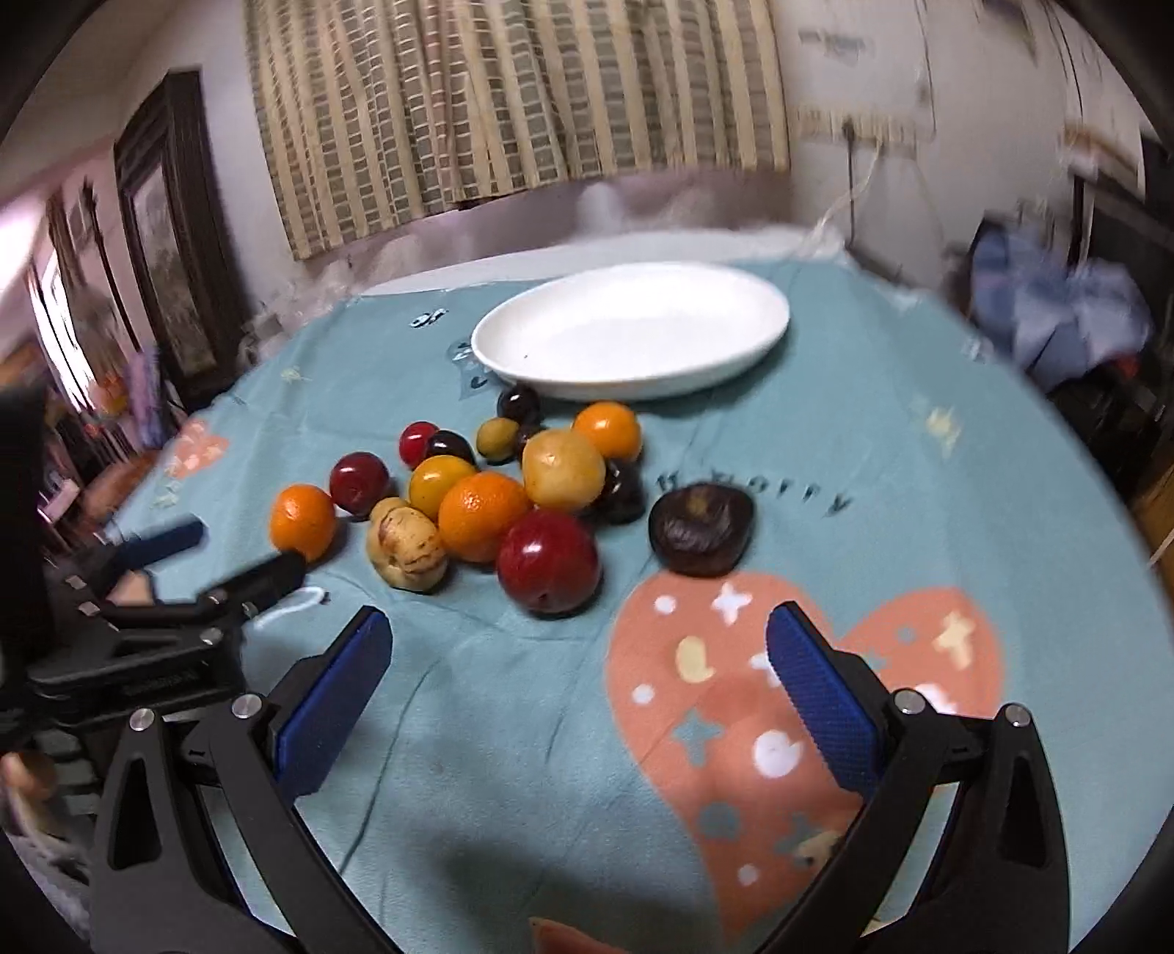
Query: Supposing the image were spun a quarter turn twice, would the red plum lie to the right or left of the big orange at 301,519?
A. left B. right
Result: A. left
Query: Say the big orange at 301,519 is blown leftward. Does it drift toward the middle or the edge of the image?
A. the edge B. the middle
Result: A. the edge
